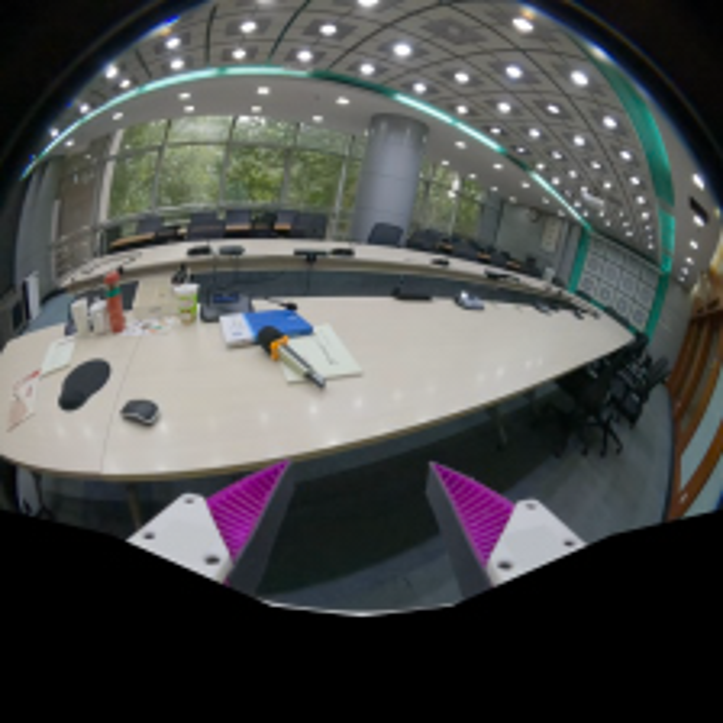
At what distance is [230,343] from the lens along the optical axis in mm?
779

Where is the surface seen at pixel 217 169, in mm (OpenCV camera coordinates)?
(-2729, -3620, 3868)

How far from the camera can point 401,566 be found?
0.95 metres

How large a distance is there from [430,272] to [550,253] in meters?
7.54

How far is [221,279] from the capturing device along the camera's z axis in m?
2.88

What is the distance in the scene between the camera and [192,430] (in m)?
0.49

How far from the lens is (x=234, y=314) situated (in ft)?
3.06

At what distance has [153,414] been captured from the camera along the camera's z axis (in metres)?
0.48

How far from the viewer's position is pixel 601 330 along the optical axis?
2451mm

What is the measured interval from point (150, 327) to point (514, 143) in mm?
5653

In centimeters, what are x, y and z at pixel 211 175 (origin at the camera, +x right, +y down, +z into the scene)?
(-284.6, -349.1, 387.6)

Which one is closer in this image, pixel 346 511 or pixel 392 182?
pixel 346 511

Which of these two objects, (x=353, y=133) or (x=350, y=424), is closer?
(x=350, y=424)

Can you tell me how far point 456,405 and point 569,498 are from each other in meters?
1.46

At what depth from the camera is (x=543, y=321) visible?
1849mm

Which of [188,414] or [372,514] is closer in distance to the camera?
[188,414]

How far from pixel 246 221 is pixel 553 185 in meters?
6.69

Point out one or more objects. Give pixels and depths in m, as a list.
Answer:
- long pale counter [356, 382]: 0.754 m
- mouse [140, 411]: 0.466 m
